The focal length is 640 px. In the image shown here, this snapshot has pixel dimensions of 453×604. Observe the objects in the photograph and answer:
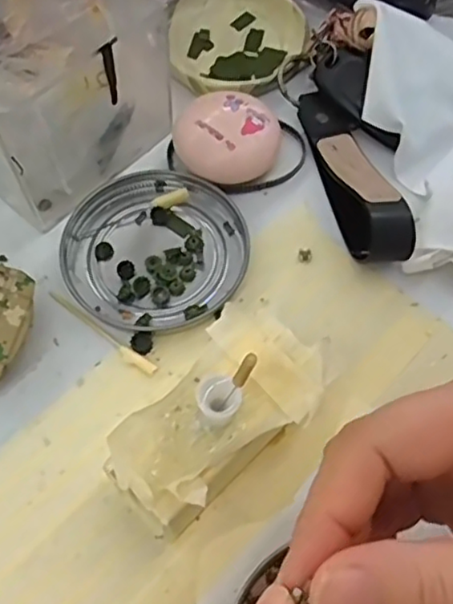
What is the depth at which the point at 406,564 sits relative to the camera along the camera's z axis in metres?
0.146

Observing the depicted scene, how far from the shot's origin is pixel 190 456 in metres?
0.211

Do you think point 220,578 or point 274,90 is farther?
point 274,90

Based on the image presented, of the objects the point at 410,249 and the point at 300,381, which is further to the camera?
the point at 410,249

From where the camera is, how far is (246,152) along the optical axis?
288 mm

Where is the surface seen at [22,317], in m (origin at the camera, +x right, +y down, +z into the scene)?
(-0.079, 0.006, 0.251)

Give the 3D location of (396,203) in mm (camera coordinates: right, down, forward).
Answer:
(71, -41, 269)

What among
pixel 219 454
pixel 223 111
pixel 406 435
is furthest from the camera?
pixel 223 111

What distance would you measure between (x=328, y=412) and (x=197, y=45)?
21.1 cm

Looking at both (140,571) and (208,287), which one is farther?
(208,287)

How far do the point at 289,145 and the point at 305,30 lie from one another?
0.076 metres

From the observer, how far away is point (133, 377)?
0.260 metres

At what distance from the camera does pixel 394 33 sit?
31.1cm

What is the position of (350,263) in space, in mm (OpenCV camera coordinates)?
(55, -17, 283)

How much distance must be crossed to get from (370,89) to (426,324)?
4.55 inches

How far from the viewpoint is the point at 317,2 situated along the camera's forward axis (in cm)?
35.7

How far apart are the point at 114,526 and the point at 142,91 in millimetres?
195

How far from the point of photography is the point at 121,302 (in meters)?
0.274

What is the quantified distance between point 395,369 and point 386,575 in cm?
12.7

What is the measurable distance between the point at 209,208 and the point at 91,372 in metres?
0.094

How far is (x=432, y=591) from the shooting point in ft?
0.466

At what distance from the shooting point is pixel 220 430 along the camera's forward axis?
21.6cm

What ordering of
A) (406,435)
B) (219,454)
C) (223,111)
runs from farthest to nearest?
(223,111), (219,454), (406,435)
